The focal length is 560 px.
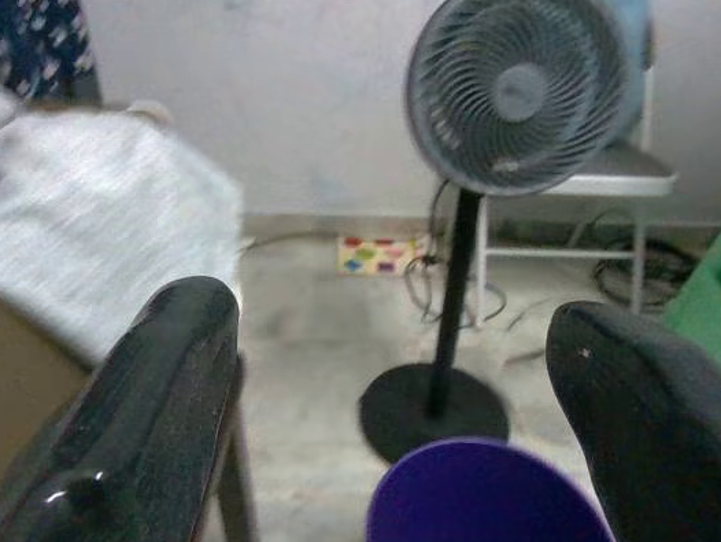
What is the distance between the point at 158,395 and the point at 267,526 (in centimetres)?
94.1

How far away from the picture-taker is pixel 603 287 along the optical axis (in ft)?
4.93

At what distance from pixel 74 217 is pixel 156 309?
0.24m

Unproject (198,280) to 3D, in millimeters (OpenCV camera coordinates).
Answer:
(-28, 2, 98)

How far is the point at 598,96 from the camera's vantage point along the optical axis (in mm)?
672

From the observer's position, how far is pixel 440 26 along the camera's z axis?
64.4cm

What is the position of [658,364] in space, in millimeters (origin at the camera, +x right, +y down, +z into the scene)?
(38, 12, 71)

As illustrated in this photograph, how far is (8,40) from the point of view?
86.3cm

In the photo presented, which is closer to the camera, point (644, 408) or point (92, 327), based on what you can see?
point (644, 408)

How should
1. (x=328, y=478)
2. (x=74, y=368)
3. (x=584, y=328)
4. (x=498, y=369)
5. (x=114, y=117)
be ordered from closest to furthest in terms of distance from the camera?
(x=584, y=328), (x=74, y=368), (x=114, y=117), (x=328, y=478), (x=498, y=369)

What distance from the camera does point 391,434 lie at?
1.05m

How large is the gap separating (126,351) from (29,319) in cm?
22.3

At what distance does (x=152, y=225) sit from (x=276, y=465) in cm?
76.5

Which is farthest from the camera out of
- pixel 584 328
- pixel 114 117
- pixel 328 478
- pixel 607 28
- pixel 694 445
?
pixel 328 478

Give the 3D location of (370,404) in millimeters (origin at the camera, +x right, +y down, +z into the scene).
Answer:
(19, 266, 1108)

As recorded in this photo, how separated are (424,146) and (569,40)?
20.4cm

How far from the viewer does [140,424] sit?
0.06 metres

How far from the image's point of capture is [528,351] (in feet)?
4.22

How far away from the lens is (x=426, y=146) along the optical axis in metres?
0.70

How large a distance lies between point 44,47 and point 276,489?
913 millimetres

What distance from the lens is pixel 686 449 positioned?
0.207 feet

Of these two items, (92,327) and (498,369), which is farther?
(498,369)

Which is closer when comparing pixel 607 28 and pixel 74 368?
pixel 74 368
